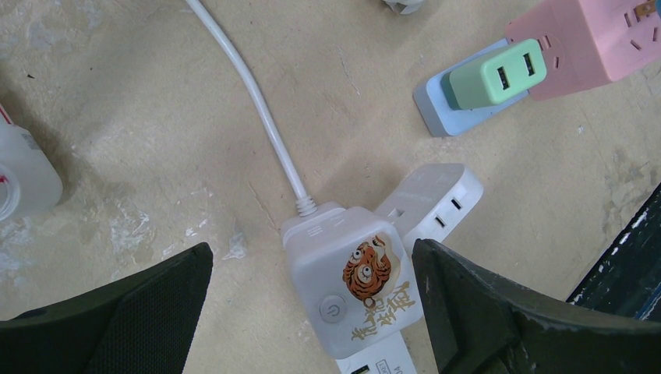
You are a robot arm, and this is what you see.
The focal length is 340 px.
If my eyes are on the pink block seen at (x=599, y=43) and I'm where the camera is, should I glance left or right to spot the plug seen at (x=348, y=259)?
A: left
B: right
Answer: A
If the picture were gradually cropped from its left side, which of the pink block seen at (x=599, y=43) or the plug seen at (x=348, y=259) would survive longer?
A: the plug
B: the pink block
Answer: B
